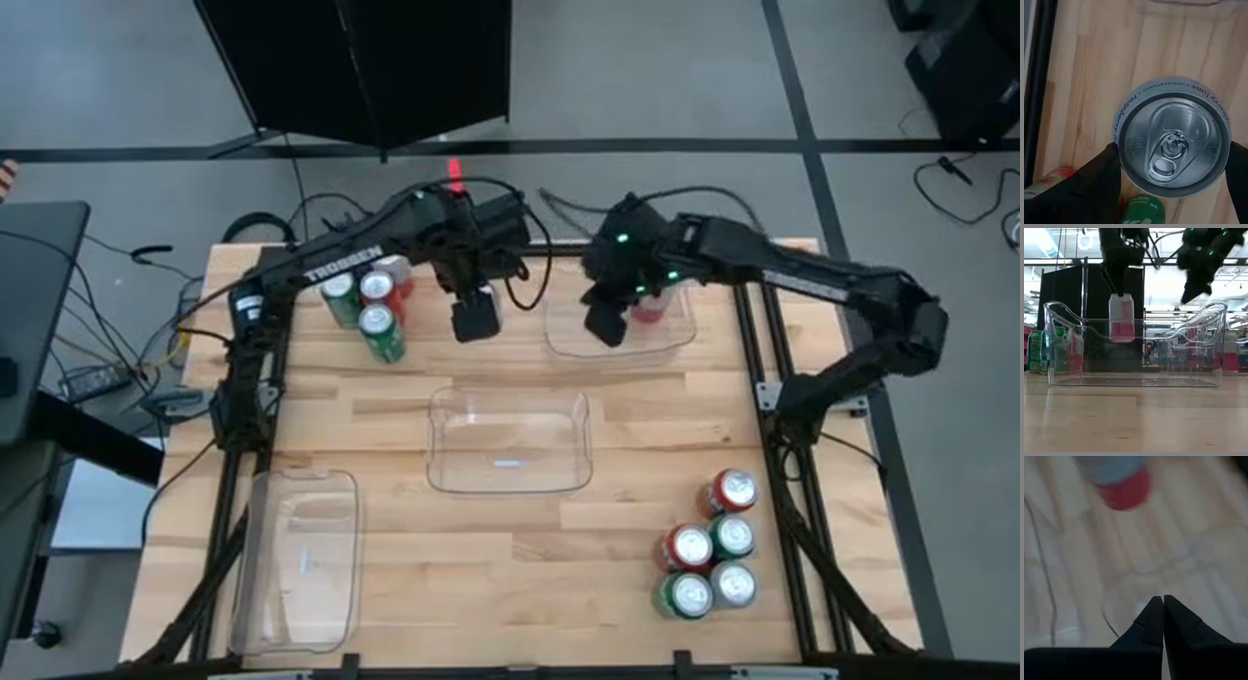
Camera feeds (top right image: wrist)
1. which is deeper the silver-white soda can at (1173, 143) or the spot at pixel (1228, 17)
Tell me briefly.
Farther: the spot at pixel (1228, 17)
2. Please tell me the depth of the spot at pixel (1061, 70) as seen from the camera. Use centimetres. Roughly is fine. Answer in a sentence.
Its depth is about 33cm.
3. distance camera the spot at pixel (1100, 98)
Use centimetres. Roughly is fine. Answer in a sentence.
The depth is 33cm.
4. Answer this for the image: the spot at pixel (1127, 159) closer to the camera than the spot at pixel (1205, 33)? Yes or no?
yes
